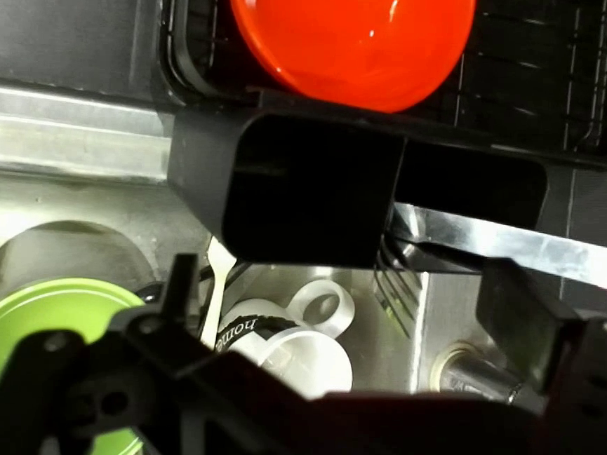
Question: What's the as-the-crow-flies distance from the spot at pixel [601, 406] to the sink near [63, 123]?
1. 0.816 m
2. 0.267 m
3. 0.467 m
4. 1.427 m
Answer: 2.

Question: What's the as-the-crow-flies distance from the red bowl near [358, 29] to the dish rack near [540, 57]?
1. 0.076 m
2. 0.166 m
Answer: 2.

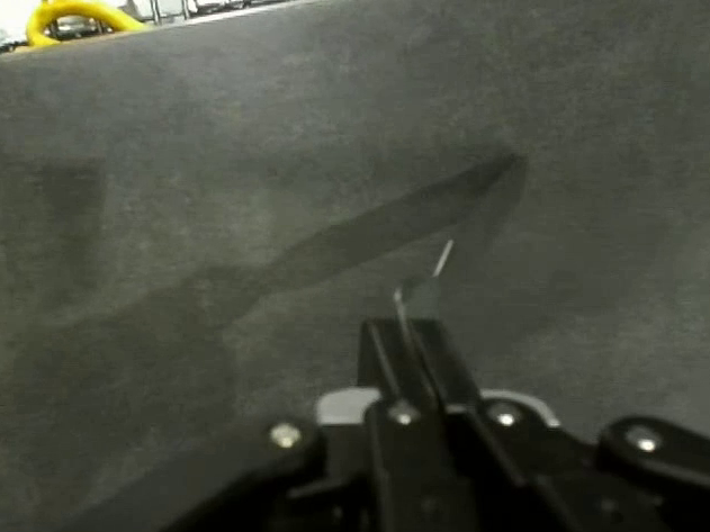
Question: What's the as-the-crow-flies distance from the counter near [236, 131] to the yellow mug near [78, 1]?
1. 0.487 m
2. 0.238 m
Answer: 2.

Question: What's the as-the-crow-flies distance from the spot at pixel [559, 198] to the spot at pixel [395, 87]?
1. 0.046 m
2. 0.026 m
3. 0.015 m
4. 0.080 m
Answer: 4.

